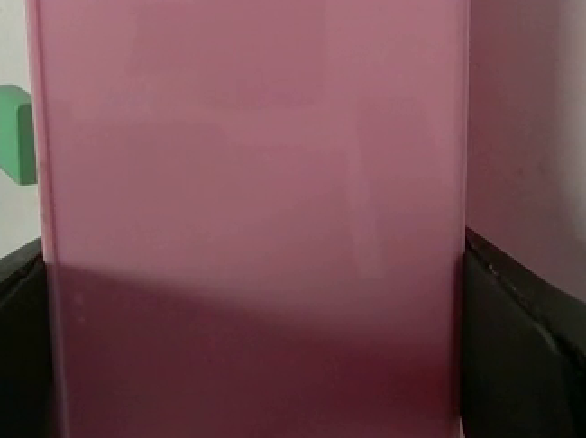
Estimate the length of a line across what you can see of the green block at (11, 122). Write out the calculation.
True span ≈ 3.5 cm
Endpoints: (8, 84), (16, 183)
Apparent span = √((16 − 8)² + (183 − 84)²) = 99 px
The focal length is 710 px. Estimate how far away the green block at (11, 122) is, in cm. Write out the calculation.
Depth = focal length × true span ÷ apparent span = 710 × 3.5 ÷ 99 = 25.1 cm
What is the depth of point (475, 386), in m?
0.12
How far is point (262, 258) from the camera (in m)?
0.11
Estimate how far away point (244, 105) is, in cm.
10.7
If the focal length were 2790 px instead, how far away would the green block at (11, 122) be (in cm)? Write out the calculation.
Depth = focal length × true span ÷ apparent span = 2790 × 3.5 ÷ 99 = 98.6 cm
